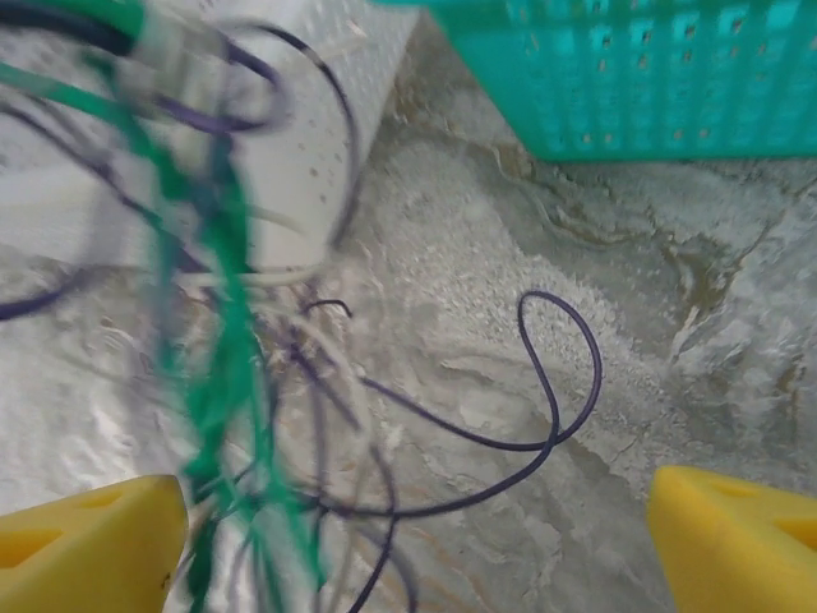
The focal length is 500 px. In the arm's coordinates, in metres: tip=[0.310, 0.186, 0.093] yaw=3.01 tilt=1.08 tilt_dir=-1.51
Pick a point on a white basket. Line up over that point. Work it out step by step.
White basket: pixel (296, 171)
Where the gripper would land: (502, 552)
Gap right in the image ≈ -0.047 m
Gap up in the image ≈ 0.122 m
Image right, in the arm's axes = (cos(yaw), sin(yaw)) = (cos(3.01), sin(3.01)) = (-0.991, 0.131)
Image up, in the arm's axes = (-sin(yaw), cos(yaw)) = (-0.131, -0.991)
Move = gap right × image right + gap up × image up = -0.047 × (-0.991, 0.131) + 0.122 × (-0.131, -0.991) = (0.031, -0.127) m
Target = tip + move = (0.310, 0.186) + (0.031, -0.127) = (0.341, 0.059) m
Length of the move = √(0.031² + (-0.127)²) = 0.131 m
Lined up to begin with (within 0.02 m)? 0.131 ≥ 0.02, so no
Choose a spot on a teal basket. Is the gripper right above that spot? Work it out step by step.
Teal basket: pixel (594, 79)
Where the gripper would land: (502, 552)
Gap right in the image ≈ 0.058 m
Gap up in the image ≈ 0.124 m
Image right, in the arm's axes = (cos(yaw), sin(yaw)) = (cos(3.01), sin(3.01)) = (-0.991, 0.131)
Image up, in the arm's axes = (-sin(yaw), cos(yaw)) = (-0.131, -0.991)
Move = gap right × image right + gap up × image up = 0.058 × (-0.991, 0.131) + 0.124 × (-0.131, -0.991) = (-0.074, -0.115) m
Target = tip + move = (0.310, 0.186) + (-0.074, -0.115) = (0.236, 0.071) m
Length of the move = √((-0.074)² + (-0.115)²) = 0.137 m
Lined up (within 0.02 m)? 0.137 ≥ 0.02, so no
